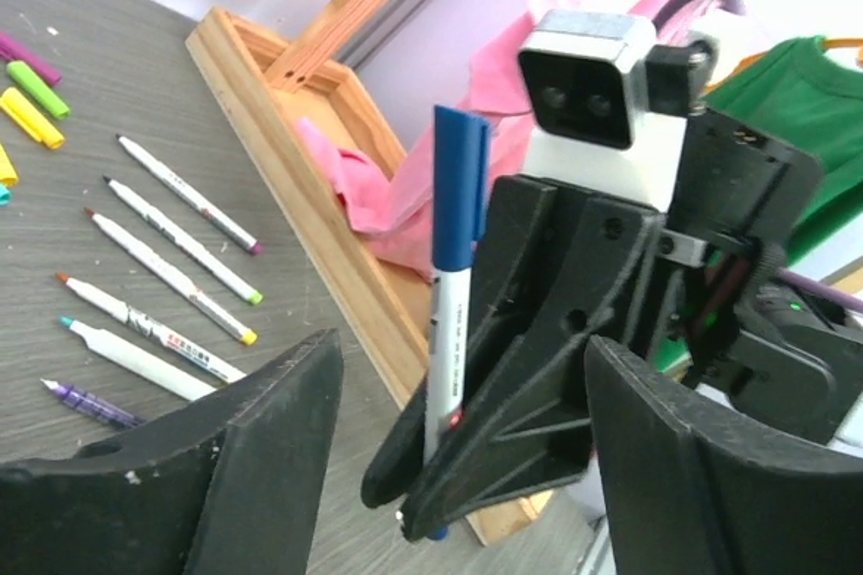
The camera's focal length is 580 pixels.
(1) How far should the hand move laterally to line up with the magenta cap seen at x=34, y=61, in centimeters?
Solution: 30.1 left
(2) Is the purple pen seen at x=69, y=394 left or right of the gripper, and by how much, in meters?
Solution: 0.200 left
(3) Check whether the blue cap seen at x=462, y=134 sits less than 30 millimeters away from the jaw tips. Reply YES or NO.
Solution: NO
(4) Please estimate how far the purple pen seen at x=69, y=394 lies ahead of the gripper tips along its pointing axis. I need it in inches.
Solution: 2.2
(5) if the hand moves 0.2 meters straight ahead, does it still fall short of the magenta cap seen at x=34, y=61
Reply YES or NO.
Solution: YES
